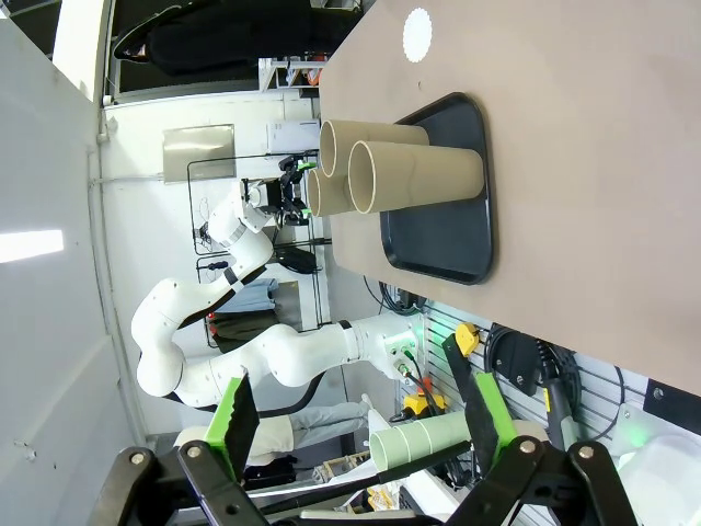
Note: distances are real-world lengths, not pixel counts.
- dist the spot at pixel 254,345 to the spot at pixel 283,31? Roughly is fine.
- That's roughly 1942 mm.
- Need the farther of the spot at pixel 390,351 and the spot at pixel 53,478 from the camera.
- The spot at pixel 53,478 is the farther one.
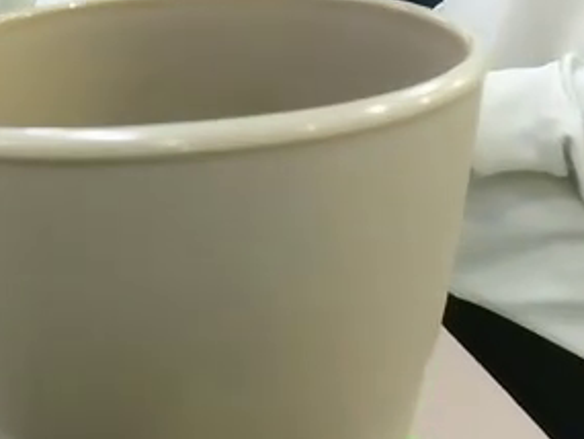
- dist the spot at pixel 322,267 to the spot at pixel 345,177? Roughly is fine.
- That's roughly 9 mm.
- Need the farther of the spot at pixel 119,343 and the spot at pixel 478,345 from the camera.
- The spot at pixel 478,345 is the farther one.
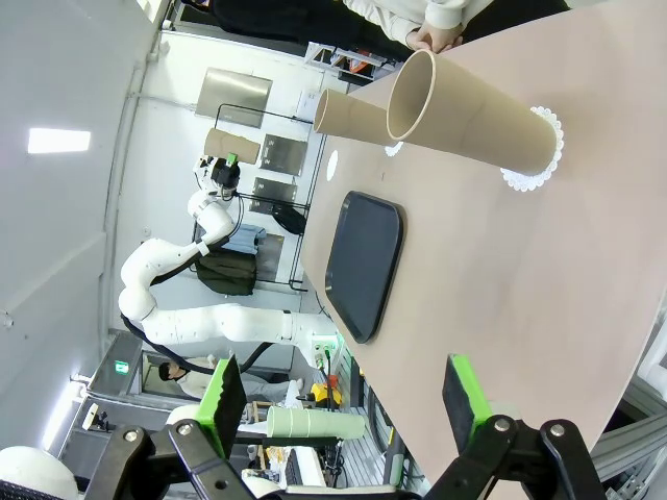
- dist the spot at pixel 332,342 to the spot at pixel 289,71? Roughly is fine.
- That's roughly 3913 mm.
- Need the farther of the spot at pixel 487,435 and the spot at pixel 332,342 from the camera.
- The spot at pixel 332,342 is the farther one.
